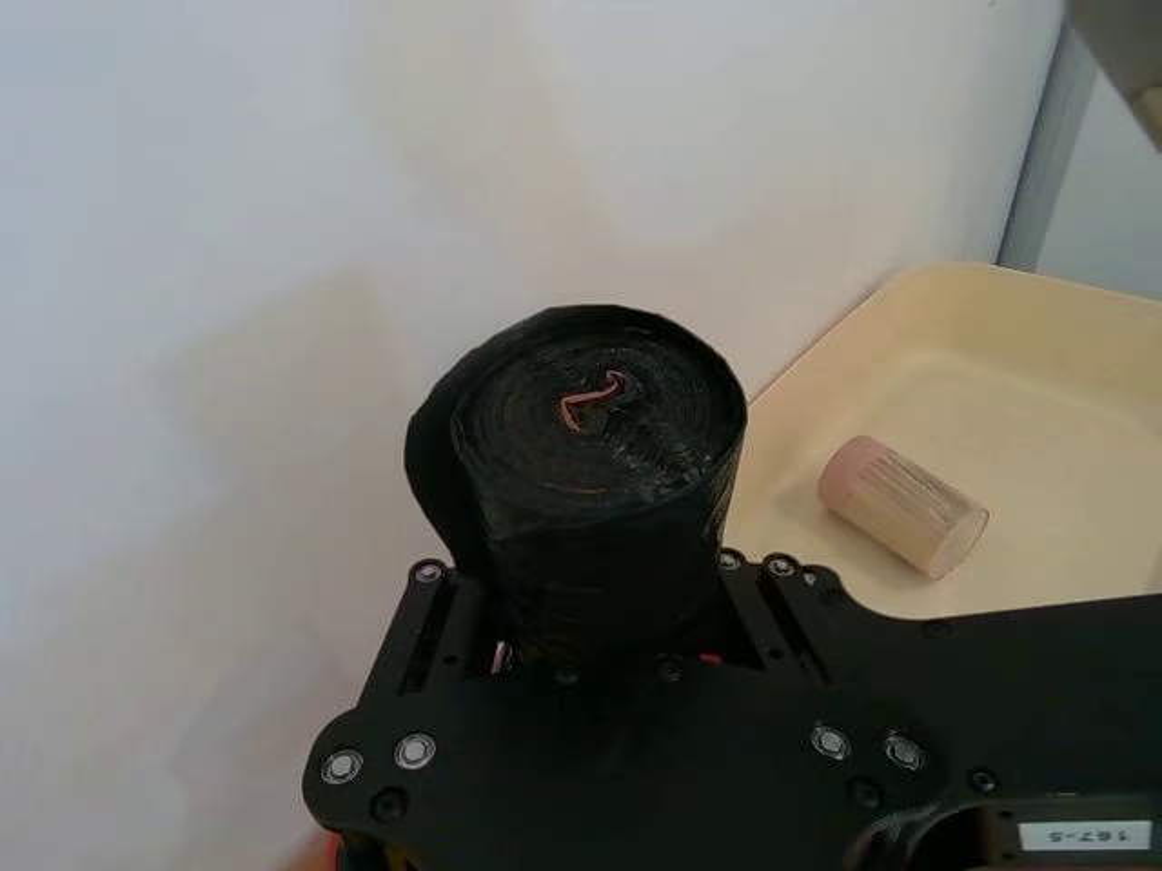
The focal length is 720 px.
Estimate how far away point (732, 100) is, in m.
0.29
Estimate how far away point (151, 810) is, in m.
0.21
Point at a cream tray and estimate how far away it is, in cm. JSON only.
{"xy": [1017, 347], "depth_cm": 51.9}
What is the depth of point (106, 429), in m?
0.17
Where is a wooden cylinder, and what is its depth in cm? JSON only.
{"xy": [903, 507], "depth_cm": 38.9}
